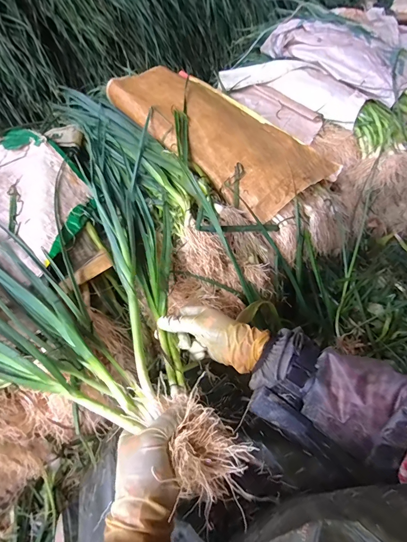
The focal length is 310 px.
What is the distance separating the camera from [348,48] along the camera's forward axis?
0.89m

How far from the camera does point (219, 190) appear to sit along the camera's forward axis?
668mm

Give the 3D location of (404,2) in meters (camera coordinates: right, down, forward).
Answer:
(0.818, -1.097, 1.271)

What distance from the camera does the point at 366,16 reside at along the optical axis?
1.01 metres

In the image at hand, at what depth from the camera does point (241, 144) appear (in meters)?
0.69

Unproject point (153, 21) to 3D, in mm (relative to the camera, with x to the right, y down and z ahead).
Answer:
(-202, -1015, 1267)

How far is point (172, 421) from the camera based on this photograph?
0.33 m

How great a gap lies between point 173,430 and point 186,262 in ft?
1.03

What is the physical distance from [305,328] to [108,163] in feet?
2.00

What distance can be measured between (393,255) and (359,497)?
0.99 meters

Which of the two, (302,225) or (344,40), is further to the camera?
(344,40)

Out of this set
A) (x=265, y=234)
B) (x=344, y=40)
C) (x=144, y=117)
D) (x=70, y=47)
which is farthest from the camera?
(x=70, y=47)

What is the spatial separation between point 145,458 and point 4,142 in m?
0.79

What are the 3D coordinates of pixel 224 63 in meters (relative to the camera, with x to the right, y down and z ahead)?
(0.103, -1.041, 1.565)

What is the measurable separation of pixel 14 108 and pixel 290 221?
1102 millimetres

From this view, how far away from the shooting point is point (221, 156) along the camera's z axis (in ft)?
2.24

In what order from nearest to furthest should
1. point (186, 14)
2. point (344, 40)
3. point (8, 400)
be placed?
point (8, 400)
point (344, 40)
point (186, 14)

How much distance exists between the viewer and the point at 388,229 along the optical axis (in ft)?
3.73

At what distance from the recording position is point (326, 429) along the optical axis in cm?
36.7

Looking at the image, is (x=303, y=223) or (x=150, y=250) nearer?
(x=150, y=250)

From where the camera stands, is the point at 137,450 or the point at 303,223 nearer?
the point at 137,450

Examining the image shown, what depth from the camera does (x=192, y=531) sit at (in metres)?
0.36

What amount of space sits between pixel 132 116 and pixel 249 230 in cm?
42.6
